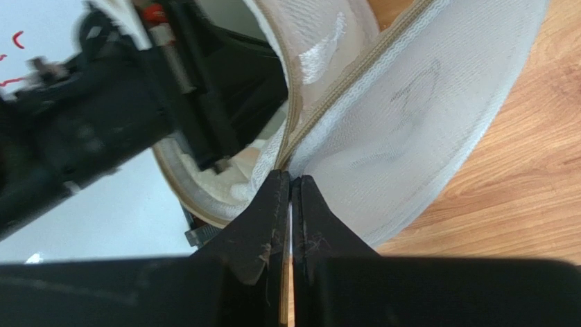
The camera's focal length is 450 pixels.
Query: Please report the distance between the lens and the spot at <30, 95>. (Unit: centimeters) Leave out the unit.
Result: 19.2
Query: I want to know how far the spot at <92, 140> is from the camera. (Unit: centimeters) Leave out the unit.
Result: 19.8
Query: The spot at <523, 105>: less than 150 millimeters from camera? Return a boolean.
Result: false
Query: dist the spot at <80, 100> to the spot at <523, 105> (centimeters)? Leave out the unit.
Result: 26.0
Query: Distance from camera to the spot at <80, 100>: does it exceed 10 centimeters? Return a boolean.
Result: true
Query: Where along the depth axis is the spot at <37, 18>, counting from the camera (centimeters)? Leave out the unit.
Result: 31.8
